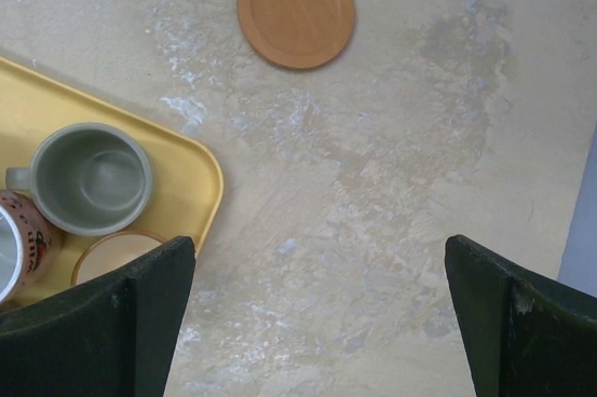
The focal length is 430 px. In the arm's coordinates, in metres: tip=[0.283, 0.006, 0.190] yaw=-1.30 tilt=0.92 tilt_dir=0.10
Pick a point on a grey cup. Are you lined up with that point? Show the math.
Grey cup: at (92, 177)
Spot straight below the gripper: (270, 221)
Offset right in the image ≈ -0.123 m
Offset up in the image ≈ 0.033 m
Image right, in the arm's axes = (cos(yaw), sin(yaw)) = (cos(-1.30), sin(-1.30)) = (0.267, -0.964)
Image up, in the arm's axes = (-sin(yaw), cos(yaw)) = (0.964, 0.267)
Move = offset right × image right + offset up × image up = -0.123 × (0.267, -0.964) + 0.033 × (0.964, 0.267) = (-0.001, 0.127) m
Goal = tip + move = (0.283, 0.006) + (-0.001, 0.127) = (0.282, 0.133) m
Distance to move = √((-0.001)² + 0.127²) = 0.127 m
Lined up (within 0.02 m)? 0.127 ≥ 0.02, so no
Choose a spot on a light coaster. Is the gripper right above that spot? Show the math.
Light coaster: at (296, 8)
Spot straight below the gripper: (270, 221)
Offset right in the image ≈ 0.019 m
Offset up in the image ≈ 0.162 m
Image right, in the arm's axes = (cos(yaw), sin(yaw)) = (cos(-1.30), sin(-1.30)) = (0.267, -0.964)
Image up, in the arm's axes = (-sin(yaw), cos(yaw)) = (0.964, 0.267)
Move = offset right × image right + offset up × image up = 0.019 × (0.267, -0.964) + 0.162 × (0.964, 0.267) = (0.161, 0.025) m
Goal = tip + move = (0.283, 0.006) + (0.161, 0.025) = (0.444, 0.031) m
Distance to move = √(0.161² + 0.025²) = 0.163 m
Lined up (within 0.02 m)? 0.163 ≥ 0.02, so no
